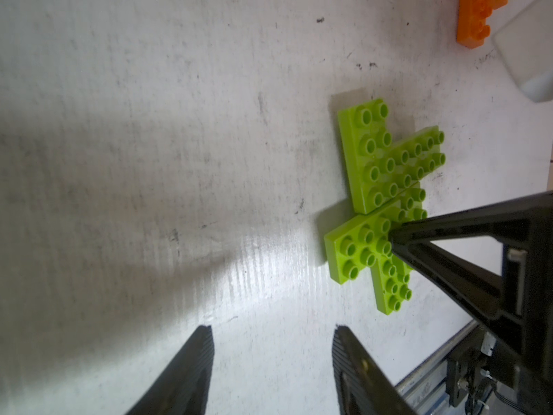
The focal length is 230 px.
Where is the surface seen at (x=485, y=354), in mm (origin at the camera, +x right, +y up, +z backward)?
(284, -187, -318)

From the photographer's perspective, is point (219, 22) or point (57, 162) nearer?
point (57, 162)

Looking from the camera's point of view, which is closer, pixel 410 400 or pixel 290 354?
pixel 290 354

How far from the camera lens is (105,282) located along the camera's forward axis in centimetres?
9.7

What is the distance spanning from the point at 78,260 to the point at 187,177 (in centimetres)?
5.3

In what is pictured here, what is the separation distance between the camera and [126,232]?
0.099 meters

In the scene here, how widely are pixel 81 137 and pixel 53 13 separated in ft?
0.131

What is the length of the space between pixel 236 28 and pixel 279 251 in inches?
4.45

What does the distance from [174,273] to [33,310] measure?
50mm

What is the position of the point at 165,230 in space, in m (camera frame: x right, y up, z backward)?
(-0.052, -0.010, -0.107)

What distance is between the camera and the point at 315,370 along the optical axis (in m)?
0.169

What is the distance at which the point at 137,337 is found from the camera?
10.7 centimetres

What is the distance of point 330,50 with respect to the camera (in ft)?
0.470

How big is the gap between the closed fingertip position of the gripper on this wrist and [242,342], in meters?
0.050

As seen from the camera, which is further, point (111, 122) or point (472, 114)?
point (472, 114)

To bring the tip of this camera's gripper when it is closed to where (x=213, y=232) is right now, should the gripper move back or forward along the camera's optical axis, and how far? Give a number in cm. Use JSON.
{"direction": "forward", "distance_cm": 2.4}

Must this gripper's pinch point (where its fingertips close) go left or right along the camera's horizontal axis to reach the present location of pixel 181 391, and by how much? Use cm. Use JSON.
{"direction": "left", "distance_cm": 2.6}

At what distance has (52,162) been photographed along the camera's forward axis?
0.278 ft

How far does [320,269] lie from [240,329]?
0.063 metres

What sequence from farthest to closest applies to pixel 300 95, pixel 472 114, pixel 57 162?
pixel 472 114
pixel 300 95
pixel 57 162

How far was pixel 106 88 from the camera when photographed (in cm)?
9.0

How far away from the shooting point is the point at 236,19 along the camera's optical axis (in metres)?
0.113

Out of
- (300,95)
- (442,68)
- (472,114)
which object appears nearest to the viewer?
(300,95)

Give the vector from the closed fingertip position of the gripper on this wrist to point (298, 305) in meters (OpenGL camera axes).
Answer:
(0.016, -0.010, -0.058)

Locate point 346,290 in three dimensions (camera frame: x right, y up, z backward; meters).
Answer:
(0.053, -0.059, -0.177)

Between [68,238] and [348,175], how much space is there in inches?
5.79

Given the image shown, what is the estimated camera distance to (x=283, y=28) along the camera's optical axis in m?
0.126
